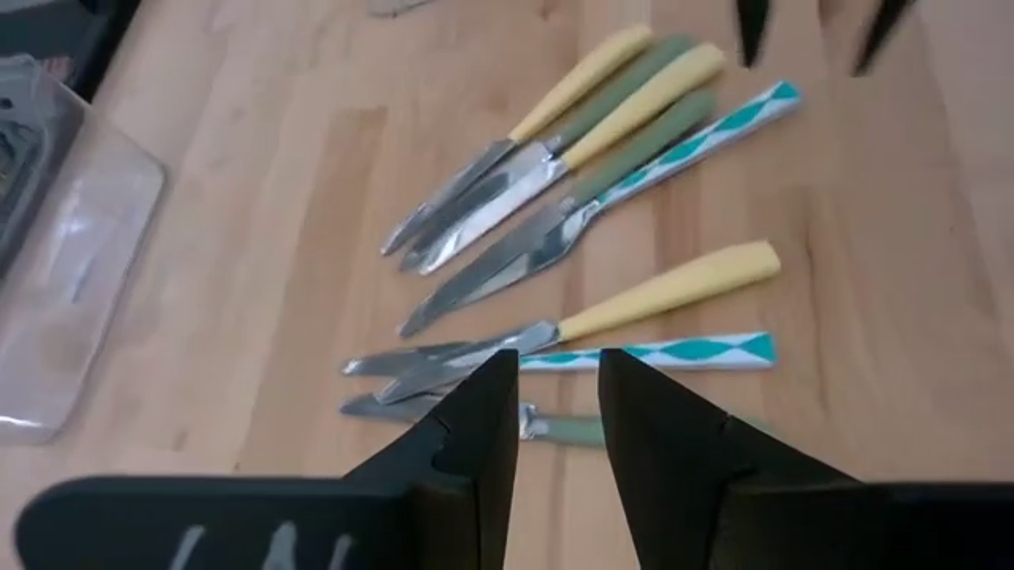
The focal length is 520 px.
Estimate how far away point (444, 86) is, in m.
0.367
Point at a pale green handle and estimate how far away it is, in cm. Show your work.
Position in the image: (670, 48)
Endpoints: (549, 147), (684, 36)
Size in the image = sqrt((684 - 549)^2 + (147 - 36)^2) = 175 px
Actual size ≈ 10.7 cm
Depth = focal length * actual size / size in the image = 520 * 10.7 / 175 = 31.8 cm
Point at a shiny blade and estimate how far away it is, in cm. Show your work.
Position in the image: (466, 176)
Endpoints: (382, 251), (509, 139)
Size in the image = sqrt((509 - 382)^2 + (251 - 139)^2) = 169 px
Actual size ≈ 10.7 cm
Depth = focal length * actual size / size in the image = 520 * 10.7 / 169 = 32.9 cm
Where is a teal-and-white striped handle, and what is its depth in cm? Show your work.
Position in the image: (777, 102)
Endpoints: (600, 207), (797, 89)
Size in the image = sqrt((797 - 600)^2 + (207 - 89)^2) = 230 px
Actual size ≈ 12.2 cm
Depth = focal length * actual size / size in the image = 520 * 12.2 / 230 = 27.6 cm
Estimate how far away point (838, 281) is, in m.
0.235
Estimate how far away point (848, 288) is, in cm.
23.3
